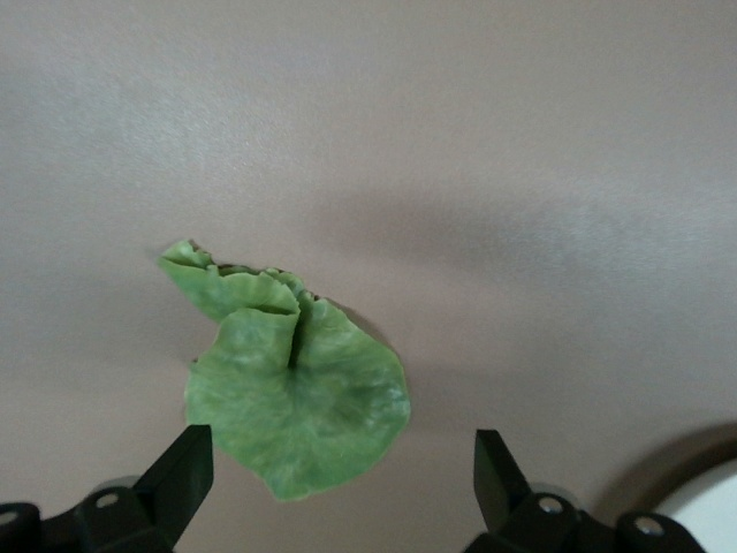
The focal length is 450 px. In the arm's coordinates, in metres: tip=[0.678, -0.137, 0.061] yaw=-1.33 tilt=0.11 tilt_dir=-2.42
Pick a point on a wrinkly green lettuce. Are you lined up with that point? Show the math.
Wrinkly green lettuce: at (301, 396)
Going straight down, the gripper lands at: (345, 385)
Error right in the picture ≈ -0.022 m
Error up in the picture ≈ -0.007 m
Picture right, in the arm's axes = (cos(yaw), sin(yaw)) = (cos(-1.33), sin(-1.33)) = (0.238, -0.971)
Picture up, in the arm's axes = (-sin(yaw), cos(yaw)) = (0.971, 0.238)
Move = error right × picture right + error up × picture up = -0.022 × (0.238, -0.971) + (-0.007) × (0.971, 0.238) = (-0.012, 0.020) m
Goal = tip + move = (0.678, -0.137) + (-0.012, 0.020) = (0.666, -0.117) m
Distance to move = √((-0.012)² + 0.020²) = 0.023 m
Lined up (within 0.02 m)? 0.023 ≥ 0.02, so no
